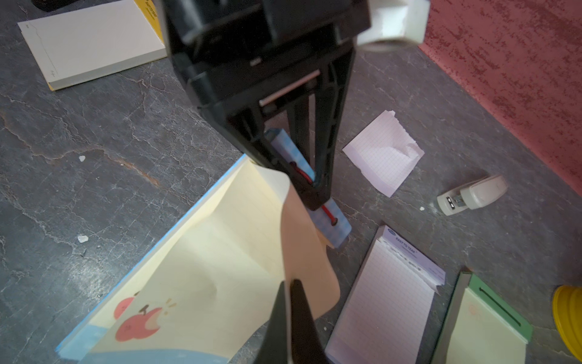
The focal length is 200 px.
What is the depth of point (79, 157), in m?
0.215
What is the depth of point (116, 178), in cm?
21.7
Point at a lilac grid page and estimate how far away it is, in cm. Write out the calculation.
Location: (379, 330)
Edges: (349, 297), (423, 330)
Size in the image = √((423 − 349)² + (330 − 297)²) = 81 px
Physical size ≈ 9.3 cm
Distance from the camera = focal length × physical size / size in the image = 200 × 9.3 / 81 = 23.0 cm
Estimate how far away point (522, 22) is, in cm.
32.9
